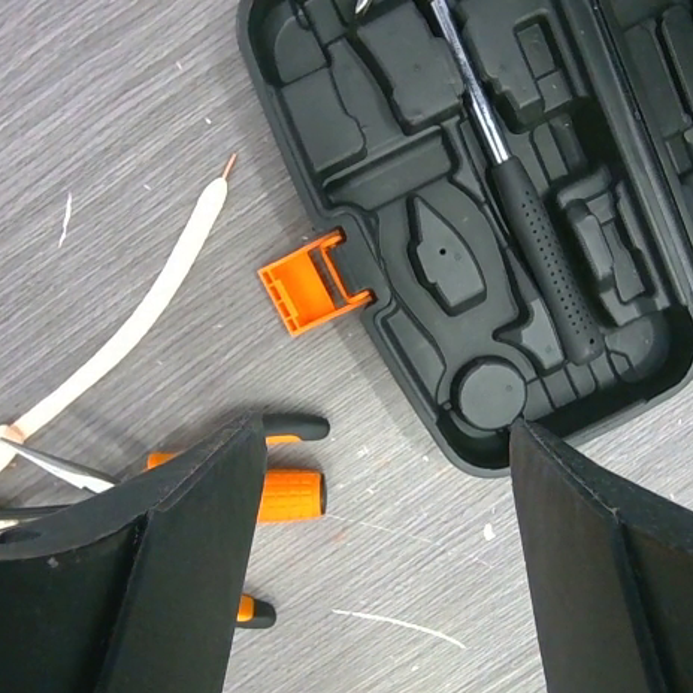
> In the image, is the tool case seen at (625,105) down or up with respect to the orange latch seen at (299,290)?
up
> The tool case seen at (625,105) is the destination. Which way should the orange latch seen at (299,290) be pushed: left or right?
right
